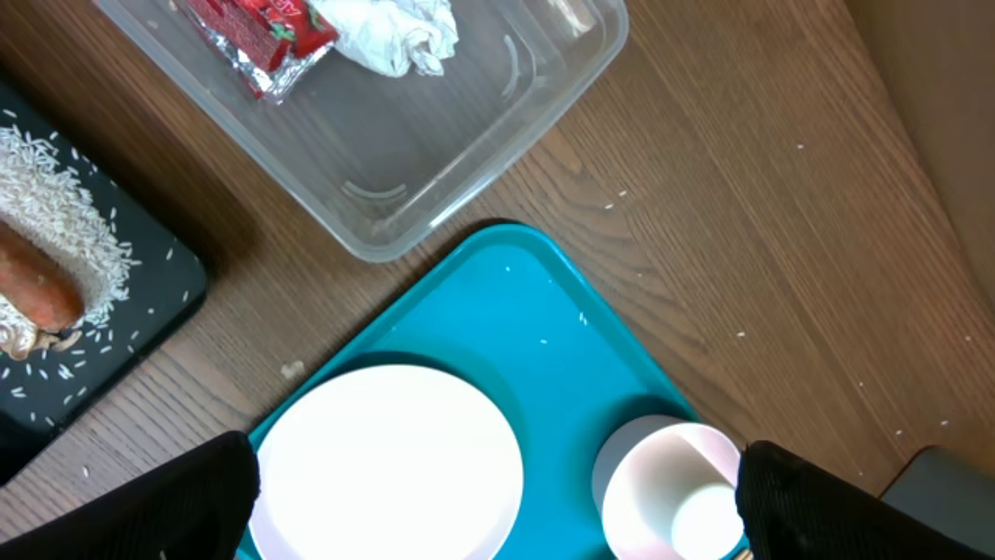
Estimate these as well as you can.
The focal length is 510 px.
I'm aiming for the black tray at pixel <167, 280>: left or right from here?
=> left
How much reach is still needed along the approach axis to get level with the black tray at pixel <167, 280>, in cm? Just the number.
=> 20.7
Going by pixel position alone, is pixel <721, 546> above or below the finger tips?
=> below
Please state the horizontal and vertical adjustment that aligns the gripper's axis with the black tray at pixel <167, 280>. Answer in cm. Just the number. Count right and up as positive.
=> (-20.5, -6.3)
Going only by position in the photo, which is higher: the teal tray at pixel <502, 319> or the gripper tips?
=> the teal tray at pixel <502, 319>
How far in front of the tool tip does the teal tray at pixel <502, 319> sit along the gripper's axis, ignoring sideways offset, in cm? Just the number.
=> 24.8
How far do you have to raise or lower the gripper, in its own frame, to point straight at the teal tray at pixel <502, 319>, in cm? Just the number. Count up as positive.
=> -11.4
